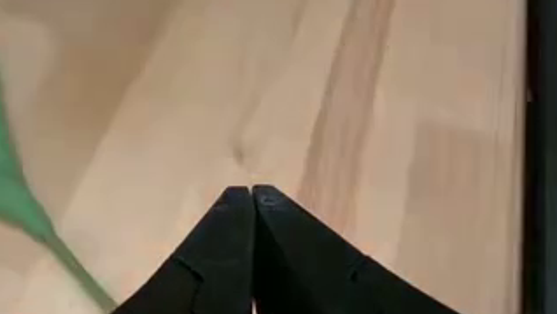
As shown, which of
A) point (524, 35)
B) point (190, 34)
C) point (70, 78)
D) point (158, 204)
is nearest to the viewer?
point (158, 204)

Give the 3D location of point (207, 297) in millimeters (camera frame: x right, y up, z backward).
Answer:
(-8, -16, -65)

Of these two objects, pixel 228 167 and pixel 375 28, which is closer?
pixel 228 167

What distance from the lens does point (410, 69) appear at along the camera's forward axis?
0.312 metres

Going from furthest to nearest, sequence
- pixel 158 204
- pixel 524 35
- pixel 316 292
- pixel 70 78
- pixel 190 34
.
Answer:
pixel 524 35
pixel 190 34
pixel 70 78
pixel 158 204
pixel 316 292

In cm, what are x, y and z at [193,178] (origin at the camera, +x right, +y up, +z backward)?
(-4.0, -0.9, -25.8)

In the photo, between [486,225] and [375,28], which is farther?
[375,28]

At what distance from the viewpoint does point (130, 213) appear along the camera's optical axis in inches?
9.64

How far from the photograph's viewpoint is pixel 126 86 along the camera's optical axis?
28.0 centimetres

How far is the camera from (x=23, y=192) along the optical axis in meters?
0.236

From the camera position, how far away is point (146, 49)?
29.4cm

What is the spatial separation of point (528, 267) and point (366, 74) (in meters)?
0.115

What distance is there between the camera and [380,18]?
1.082 feet

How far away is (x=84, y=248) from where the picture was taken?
0.234 meters

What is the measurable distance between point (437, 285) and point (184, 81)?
148 mm

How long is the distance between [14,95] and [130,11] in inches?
3.22

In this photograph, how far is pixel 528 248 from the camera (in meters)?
0.267

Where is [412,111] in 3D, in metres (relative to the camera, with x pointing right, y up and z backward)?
(0.065, 0.023, -0.297)

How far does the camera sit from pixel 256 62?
0.300m

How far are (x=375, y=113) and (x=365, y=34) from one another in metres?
0.054

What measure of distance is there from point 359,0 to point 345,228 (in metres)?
0.145

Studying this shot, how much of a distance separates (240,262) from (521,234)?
0.733ft
